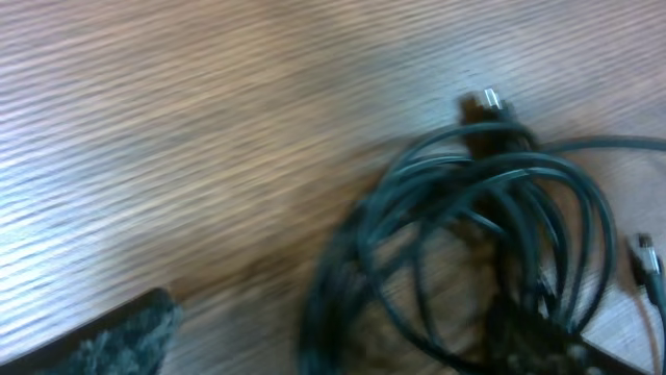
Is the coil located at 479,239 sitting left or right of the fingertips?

right

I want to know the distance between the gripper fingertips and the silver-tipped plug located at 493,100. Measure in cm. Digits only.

9.9

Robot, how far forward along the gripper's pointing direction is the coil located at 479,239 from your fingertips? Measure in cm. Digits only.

3.8

